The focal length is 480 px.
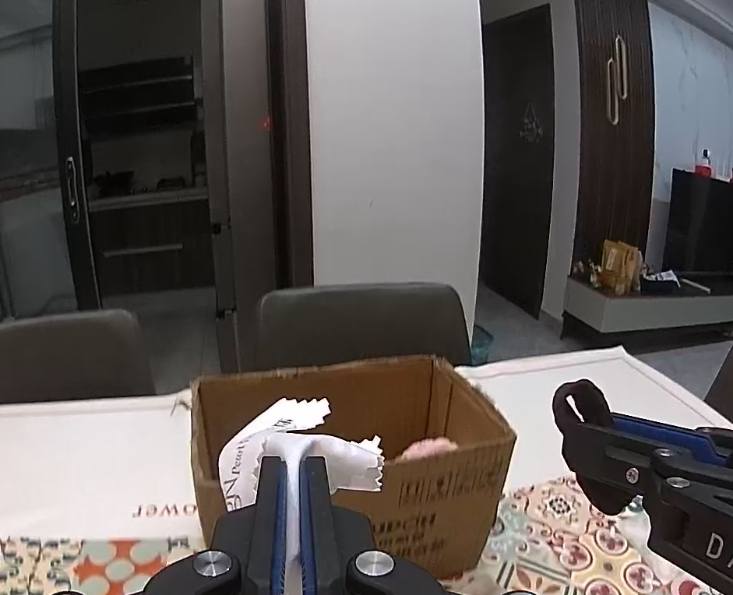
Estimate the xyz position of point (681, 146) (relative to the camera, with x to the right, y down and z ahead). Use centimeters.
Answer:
(220.7, -108.2, 268.2)

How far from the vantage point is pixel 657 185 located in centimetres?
272.1

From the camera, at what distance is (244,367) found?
5.944 feet

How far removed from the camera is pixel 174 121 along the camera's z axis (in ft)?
10.53

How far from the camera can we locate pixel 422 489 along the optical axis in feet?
1.04

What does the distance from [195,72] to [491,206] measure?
2.44 m

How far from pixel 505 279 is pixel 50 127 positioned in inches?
122.81

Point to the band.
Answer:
(581,400)

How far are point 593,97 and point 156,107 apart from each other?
2.91 meters

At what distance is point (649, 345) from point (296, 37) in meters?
2.56

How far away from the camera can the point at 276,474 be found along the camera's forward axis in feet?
0.35

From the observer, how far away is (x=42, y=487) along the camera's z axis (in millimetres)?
431

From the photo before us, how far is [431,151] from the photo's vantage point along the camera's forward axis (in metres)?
1.51

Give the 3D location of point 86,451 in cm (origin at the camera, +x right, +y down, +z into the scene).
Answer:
(-35.2, 19.1, 50.9)

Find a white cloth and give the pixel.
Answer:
(297,443)

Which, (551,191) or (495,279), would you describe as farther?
(495,279)

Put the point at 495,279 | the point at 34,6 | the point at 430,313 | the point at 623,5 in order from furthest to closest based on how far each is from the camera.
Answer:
1. the point at 495,279
2. the point at 623,5
3. the point at 34,6
4. the point at 430,313

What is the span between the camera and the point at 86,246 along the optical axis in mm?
1373

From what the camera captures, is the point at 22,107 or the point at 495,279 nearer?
the point at 22,107
